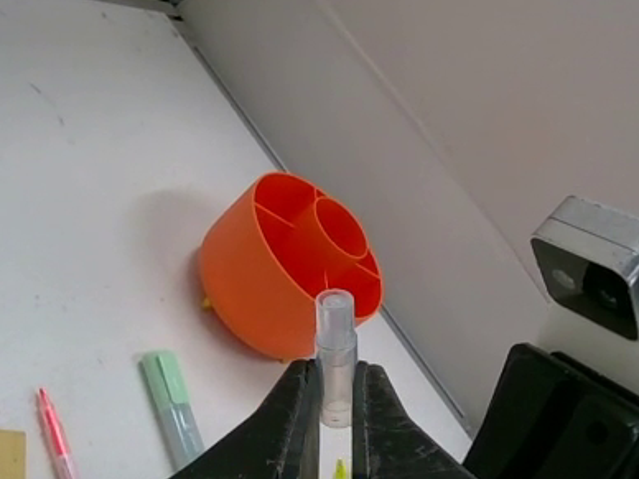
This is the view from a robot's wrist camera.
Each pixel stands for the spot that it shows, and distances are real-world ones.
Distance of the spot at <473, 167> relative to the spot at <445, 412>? 29 cm
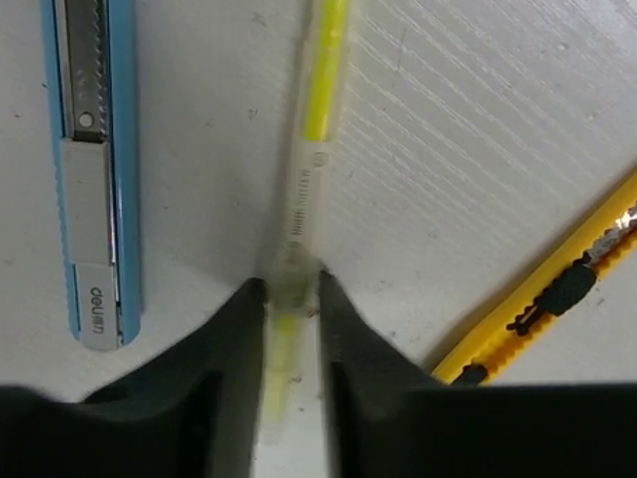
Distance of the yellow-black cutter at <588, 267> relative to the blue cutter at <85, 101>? 13 cm
